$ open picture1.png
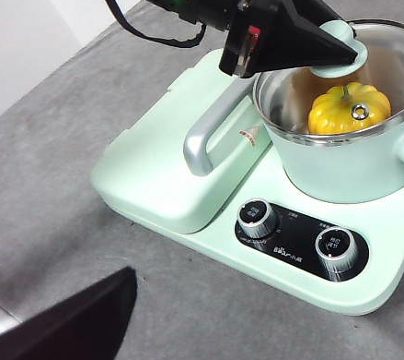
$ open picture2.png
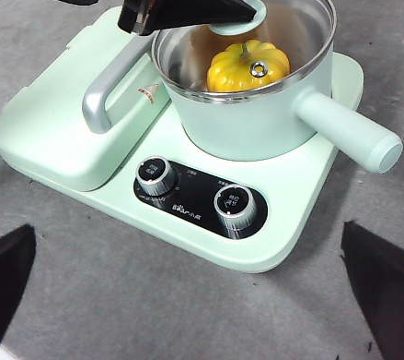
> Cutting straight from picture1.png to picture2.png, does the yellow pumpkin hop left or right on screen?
Left
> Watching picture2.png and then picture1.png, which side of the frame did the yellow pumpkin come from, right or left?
Left
